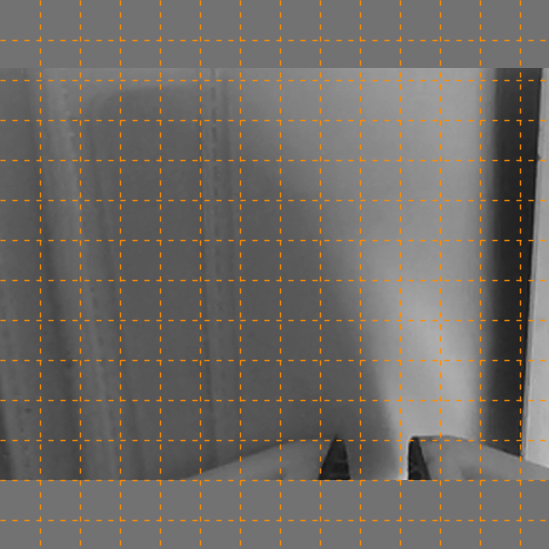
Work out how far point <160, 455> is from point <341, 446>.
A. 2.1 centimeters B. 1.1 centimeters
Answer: A
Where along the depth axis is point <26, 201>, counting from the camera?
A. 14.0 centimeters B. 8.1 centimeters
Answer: B
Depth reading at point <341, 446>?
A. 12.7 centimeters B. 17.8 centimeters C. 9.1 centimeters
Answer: C
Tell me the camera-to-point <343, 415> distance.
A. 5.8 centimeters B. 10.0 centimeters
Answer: B
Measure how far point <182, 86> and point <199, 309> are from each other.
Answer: 2.6 centimeters
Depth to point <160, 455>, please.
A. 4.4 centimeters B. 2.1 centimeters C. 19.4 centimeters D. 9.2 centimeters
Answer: D
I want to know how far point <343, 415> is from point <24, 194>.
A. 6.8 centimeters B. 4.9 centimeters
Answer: B
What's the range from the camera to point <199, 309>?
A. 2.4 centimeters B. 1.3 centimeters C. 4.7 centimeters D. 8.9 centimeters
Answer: D
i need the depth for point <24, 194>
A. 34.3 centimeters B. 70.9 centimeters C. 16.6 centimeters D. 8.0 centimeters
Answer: D
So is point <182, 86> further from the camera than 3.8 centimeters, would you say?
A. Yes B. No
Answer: A
